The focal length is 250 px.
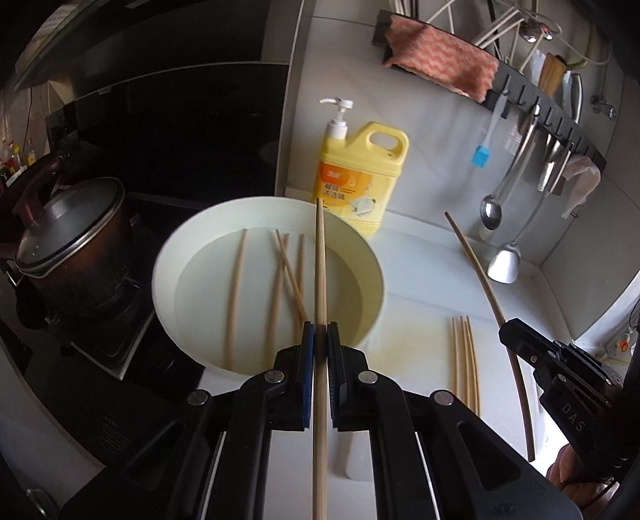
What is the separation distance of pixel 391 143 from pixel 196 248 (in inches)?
14.76

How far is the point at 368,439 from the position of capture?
222 mm

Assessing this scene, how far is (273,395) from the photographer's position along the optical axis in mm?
69

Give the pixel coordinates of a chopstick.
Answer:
(320,256)

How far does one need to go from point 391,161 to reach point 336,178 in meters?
0.095

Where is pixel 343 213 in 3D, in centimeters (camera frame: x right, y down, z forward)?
(4.2, -9.8, 43.0)

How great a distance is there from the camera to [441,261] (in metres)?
0.483

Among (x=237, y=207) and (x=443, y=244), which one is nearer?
(x=237, y=207)

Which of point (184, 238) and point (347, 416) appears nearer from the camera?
point (347, 416)

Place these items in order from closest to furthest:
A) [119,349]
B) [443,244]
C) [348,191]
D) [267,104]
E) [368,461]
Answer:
[368,461] < [119,349] < [267,104] < [348,191] < [443,244]

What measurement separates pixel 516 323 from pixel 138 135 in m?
0.659

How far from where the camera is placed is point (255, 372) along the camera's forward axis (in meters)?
0.245

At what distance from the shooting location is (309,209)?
0.389m

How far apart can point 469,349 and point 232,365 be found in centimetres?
34.1

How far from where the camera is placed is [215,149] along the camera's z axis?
37.7 centimetres

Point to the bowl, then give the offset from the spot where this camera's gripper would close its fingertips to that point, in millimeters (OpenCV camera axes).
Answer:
(359, 256), offset (58, -51, 228)

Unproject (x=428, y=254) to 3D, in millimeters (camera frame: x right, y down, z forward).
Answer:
(231, -28, 488)

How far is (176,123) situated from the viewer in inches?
13.45

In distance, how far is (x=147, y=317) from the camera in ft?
0.915
